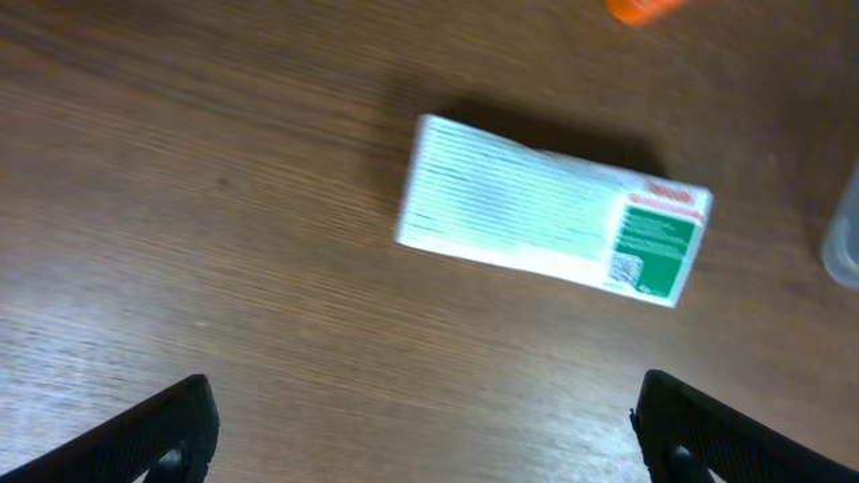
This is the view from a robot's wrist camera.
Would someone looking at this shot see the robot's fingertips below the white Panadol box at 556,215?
Yes.
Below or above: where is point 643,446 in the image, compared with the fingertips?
Point 643,446 appears below the fingertips in the image.
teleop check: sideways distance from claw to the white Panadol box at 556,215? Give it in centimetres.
5.0cm right, approximately.
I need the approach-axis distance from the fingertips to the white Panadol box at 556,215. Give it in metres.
0.088m along the approach axis.
